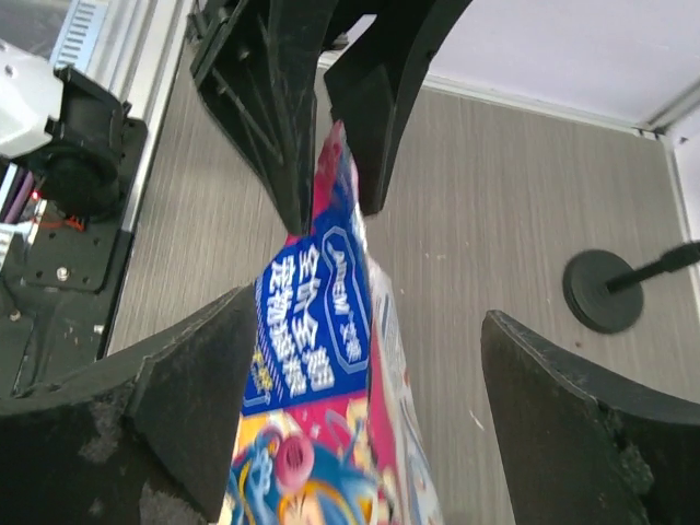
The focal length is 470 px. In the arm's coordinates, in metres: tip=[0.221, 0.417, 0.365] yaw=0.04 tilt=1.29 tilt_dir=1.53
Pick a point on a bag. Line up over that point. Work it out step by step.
Bag: pixel (330, 467)
Where the gripper would land: (308, 376)
Gap right in the picture ≈ 0.015 m
Gap up in the picture ≈ -0.046 m
Picture right, in the arm's axes = (cos(yaw), sin(yaw)) = (cos(0.04), sin(0.04)) = (0.999, 0.040)
Picture up, in the arm's axes = (-sin(yaw), cos(yaw)) = (-0.040, 0.999)
Move = gap right × picture right + gap up × picture up = 0.015 × (0.999, 0.040) + (-0.046) × (-0.040, 0.999) = (0.017, -0.045) m
Target = tip + move = (0.221, 0.417) + (0.017, -0.045) = (0.238, 0.372) m
Length of the move = √(0.017² + (-0.045)²) = 0.048 m
Lined up already (within 0.02 m)? 0.048 ≥ 0.02, so no
